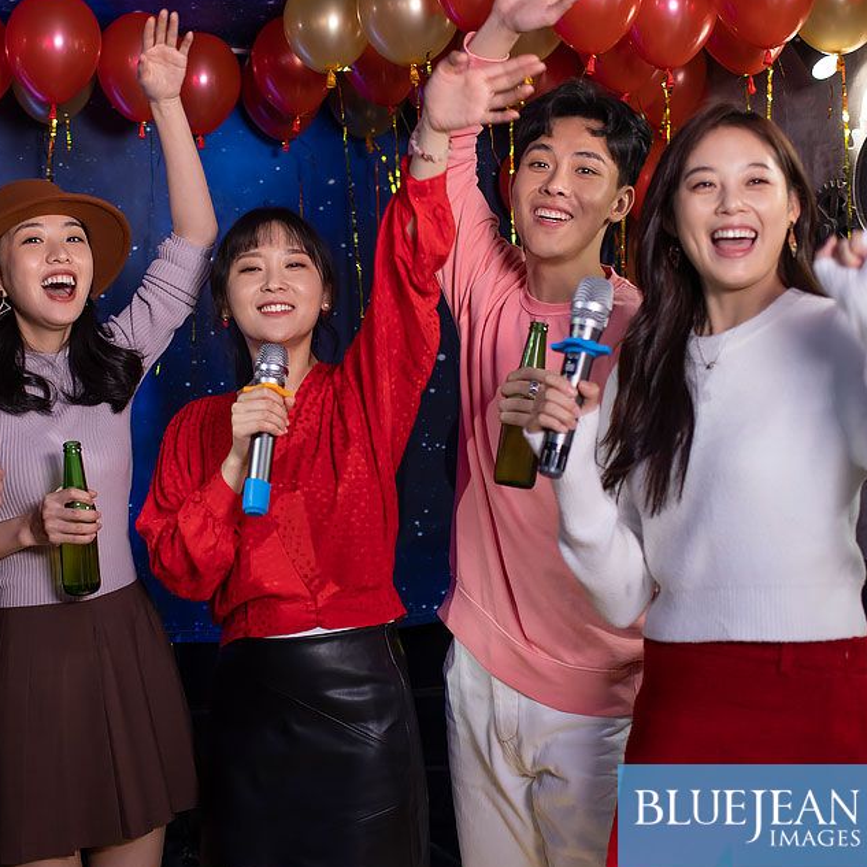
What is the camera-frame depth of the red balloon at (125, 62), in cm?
369.9
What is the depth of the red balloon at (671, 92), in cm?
403.5
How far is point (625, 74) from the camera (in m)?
3.688
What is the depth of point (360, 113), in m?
4.172
